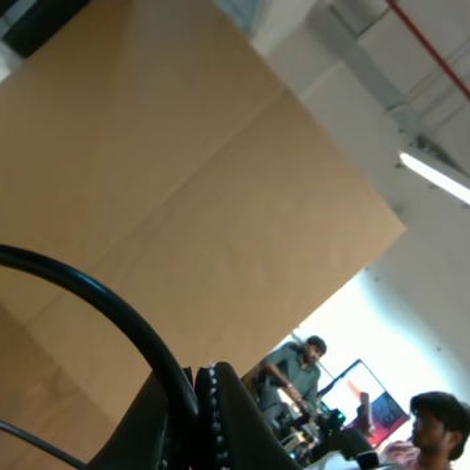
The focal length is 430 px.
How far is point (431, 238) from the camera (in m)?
3.606
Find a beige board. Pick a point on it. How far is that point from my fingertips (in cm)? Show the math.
Where the fingertips would meet: at (189, 385), depth ~ 9.5 cm
Beige board: at (140, 162), depth ~ 90.5 cm
Forward = object depth - fingertip depth = 90.5 - 9.5 = 81.0 cm
Right of the fingertips ~ -11.3 cm
Down from the fingertips ~ -18.9 cm
Total distance = sqrt(forward**2 + right**2 + down**2) = sqrt(81.0**2 + (-11.3)**2 + (-18.9)**2) = 83.9 cm
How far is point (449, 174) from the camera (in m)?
3.146
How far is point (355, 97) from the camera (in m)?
3.465
